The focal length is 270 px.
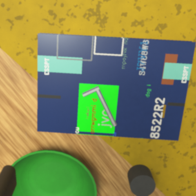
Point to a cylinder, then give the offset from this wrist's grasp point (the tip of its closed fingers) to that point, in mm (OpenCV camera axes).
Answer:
[141, 180], offset (58, 83, 270)

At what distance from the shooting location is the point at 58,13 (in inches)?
13.99

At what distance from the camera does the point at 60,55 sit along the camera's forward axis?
1.170 feet

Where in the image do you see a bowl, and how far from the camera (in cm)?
(52, 175), 42.3 cm

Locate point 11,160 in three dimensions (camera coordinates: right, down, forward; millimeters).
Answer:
(-139, 100, 418)

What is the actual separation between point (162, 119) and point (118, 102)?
6.7 centimetres

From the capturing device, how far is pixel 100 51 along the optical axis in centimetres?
35.7

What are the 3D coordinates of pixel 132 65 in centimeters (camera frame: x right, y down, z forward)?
(4.6, -4.4, 36.4)

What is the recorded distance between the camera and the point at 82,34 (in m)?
0.36

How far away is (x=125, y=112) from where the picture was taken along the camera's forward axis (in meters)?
0.38

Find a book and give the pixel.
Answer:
[123,79]

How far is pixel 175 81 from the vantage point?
37.2 cm

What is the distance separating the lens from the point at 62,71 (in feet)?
1.19

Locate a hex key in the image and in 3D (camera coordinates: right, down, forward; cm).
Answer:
[103,102], at (0.7, 0.6, 37.2)

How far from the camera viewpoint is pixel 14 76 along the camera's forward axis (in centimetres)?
37.9
